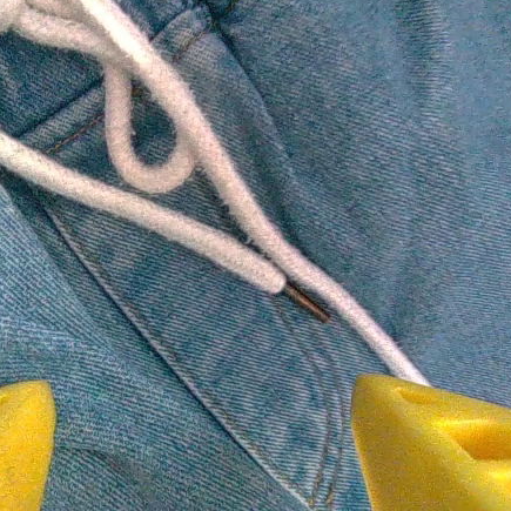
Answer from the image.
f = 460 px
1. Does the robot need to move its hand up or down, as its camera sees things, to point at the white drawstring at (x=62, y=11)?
up
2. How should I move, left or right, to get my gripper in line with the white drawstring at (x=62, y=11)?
left
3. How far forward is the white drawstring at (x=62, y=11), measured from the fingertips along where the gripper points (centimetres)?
3.8
